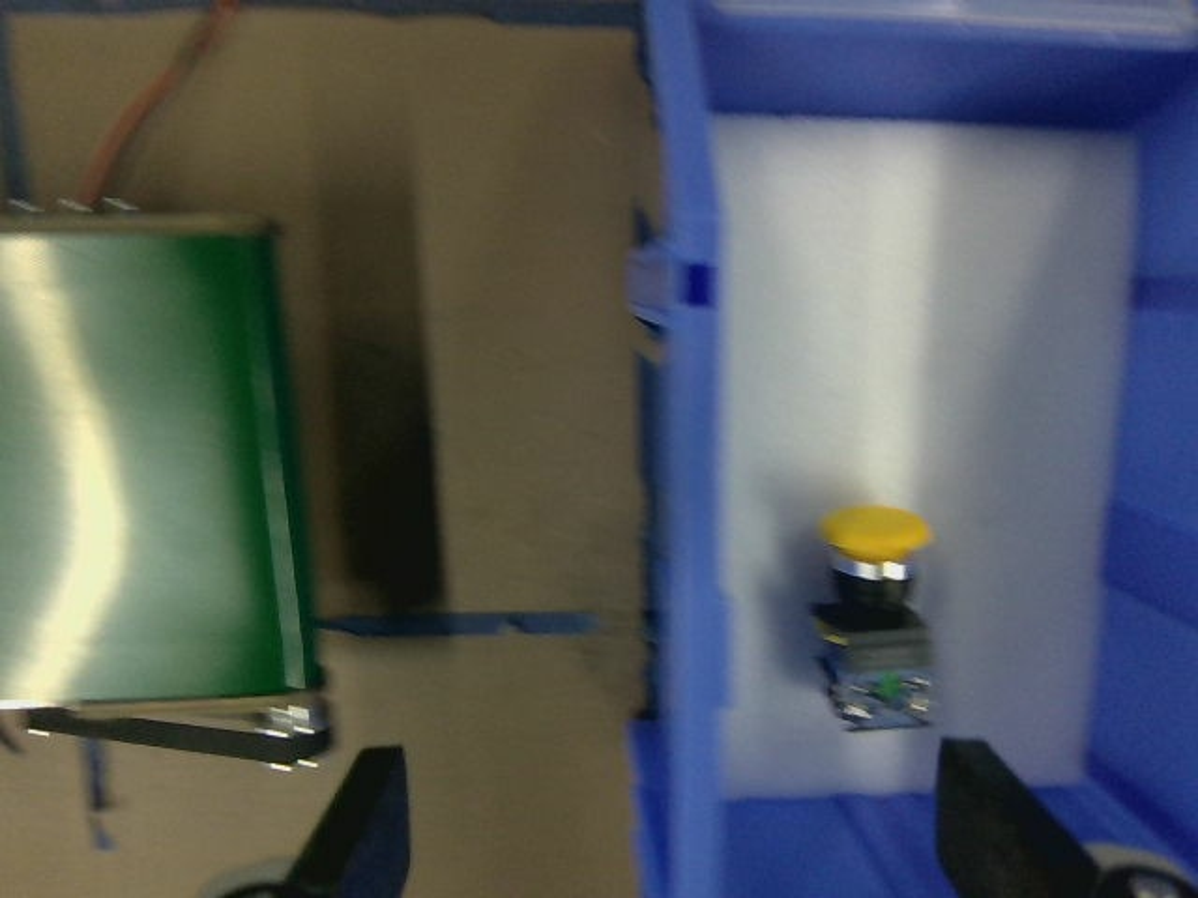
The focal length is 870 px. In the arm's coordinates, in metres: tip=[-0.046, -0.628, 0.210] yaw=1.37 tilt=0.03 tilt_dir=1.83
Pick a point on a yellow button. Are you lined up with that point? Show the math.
Yellow button: pixel (875, 534)
Going straight down, the gripper lands at: (620, 535)
Offset right in the image ≈ 0.098 m
Offset up in the image ≈ 0.005 m
Image right, in the arm's axes = (cos(yaw), sin(yaw)) = (cos(1.37), sin(1.37)) = (0.199, 0.980)
Image up, in the arm's axes = (-sin(yaw), cos(yaw)) = (-0.980, 0.199)
Move = offset right · image right + offset up · image up = 0.098 · (0.199, 0.980) + 0.005 · (-0.980, 0.199) = (0.015, 0.097) m
Goal = tip + move = (-0.046, -0.628) + (0.015, 0.097) = (-0.031, -0.531) m
Length of the move = √(0.015² + 0.097²) = 0.098 m
Lined up (within 0.02 m)? 0.098 ≥ 0.02, so no
